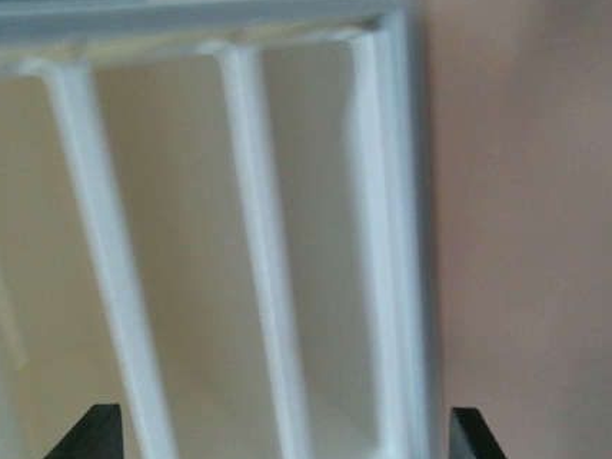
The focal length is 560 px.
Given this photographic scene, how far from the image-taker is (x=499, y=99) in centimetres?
22.9

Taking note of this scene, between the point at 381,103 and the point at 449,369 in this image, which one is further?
the point at 449,369

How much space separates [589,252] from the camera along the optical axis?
0.21 metres

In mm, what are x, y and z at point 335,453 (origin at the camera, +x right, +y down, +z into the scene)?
(19, 141, 348)

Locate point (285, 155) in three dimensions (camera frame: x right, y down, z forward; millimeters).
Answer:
(-10, -36, 270)

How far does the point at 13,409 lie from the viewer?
237 mm

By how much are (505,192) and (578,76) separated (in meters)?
0.06

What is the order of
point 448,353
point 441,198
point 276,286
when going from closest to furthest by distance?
1. point 276,286
2. point 441,198
3. point 448,353

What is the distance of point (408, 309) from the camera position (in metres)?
0.29

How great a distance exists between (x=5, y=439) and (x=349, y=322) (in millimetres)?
187

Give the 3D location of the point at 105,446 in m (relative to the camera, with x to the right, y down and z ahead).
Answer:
(-0.051, 0.055, 0.142)

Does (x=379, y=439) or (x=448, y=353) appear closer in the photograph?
(x=448, y=353)

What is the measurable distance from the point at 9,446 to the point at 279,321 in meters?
0.12

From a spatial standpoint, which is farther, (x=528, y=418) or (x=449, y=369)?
(x=449, y=369)

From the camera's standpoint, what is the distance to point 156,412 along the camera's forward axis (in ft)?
0.74

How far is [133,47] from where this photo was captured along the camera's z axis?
0.20m

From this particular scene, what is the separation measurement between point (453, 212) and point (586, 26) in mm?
106

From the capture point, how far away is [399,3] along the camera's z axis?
247 millimetres

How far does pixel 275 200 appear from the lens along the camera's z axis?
0.25 metres

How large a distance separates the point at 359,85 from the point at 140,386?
16.8 centimetres

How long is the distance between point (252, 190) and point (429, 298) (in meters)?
0.12

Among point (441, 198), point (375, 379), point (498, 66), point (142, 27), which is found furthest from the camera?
point (375, 379)

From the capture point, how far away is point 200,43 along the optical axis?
0.21 meters
